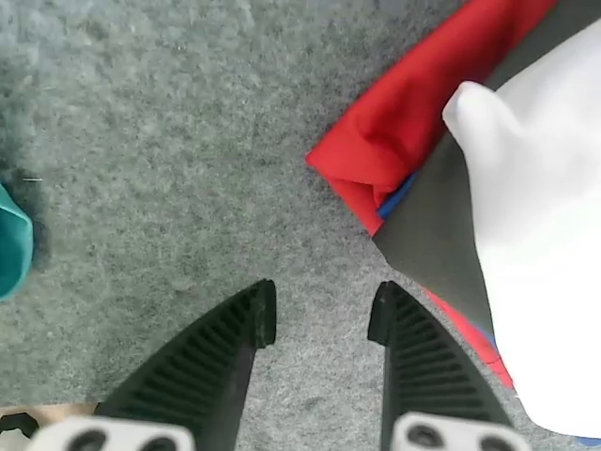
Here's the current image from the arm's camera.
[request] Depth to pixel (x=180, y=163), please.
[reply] 19.3cm
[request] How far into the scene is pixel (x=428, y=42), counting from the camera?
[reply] 17.0cm
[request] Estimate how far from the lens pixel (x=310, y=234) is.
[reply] 20.9cm
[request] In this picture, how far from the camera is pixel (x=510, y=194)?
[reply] 11.9cm
